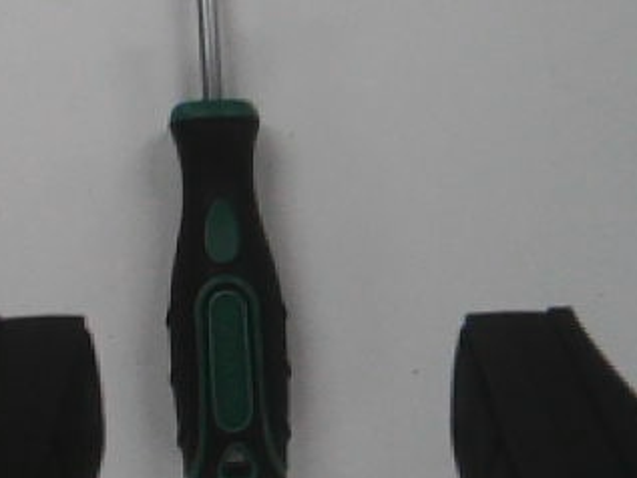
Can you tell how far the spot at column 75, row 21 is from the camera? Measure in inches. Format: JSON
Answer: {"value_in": 11.7}
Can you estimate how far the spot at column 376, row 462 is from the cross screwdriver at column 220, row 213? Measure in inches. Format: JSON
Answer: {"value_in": 3.6}
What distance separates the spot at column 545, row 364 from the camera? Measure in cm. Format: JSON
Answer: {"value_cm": 10.1}
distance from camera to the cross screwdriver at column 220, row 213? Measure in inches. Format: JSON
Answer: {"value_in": 11.2}
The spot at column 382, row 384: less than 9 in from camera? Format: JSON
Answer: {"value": false}
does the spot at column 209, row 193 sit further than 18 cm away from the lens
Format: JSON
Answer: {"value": true}
